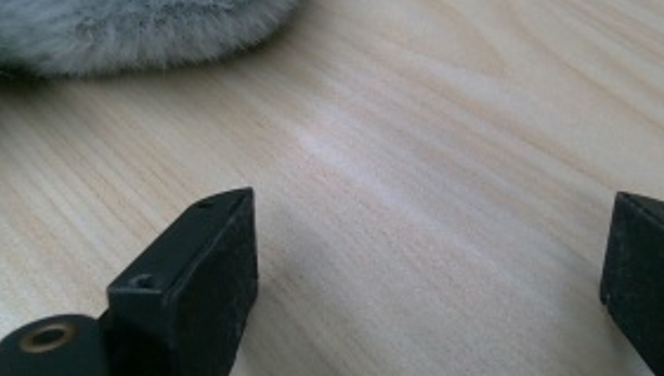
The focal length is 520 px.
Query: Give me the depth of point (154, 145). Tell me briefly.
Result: The camera is 13.0 centimetres from point (154, 145).
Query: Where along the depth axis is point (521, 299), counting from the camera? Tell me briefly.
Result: Close to 10.2 centimetres.
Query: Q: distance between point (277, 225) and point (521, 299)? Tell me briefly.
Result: Just about 5.4 centimetres.
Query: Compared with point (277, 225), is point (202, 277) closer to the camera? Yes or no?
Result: yes
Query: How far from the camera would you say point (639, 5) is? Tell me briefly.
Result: It's roughly 14.1 centimetres from the lens.
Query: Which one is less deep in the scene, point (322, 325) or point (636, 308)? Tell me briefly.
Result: Point (636, 308) is nearer.
